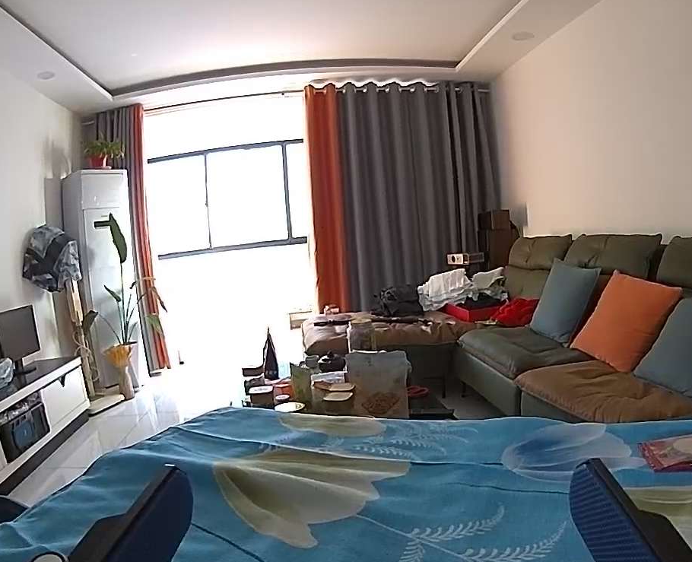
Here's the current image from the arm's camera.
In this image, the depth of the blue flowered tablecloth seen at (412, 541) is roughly 26.0 cm.
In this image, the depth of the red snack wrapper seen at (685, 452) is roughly 29.9 cm.
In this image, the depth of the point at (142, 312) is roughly 355.7 cm.
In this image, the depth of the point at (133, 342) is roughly 333.2 cm.
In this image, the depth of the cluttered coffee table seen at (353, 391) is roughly 116.7 cm.
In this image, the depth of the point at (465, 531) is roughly 26.5 cm.
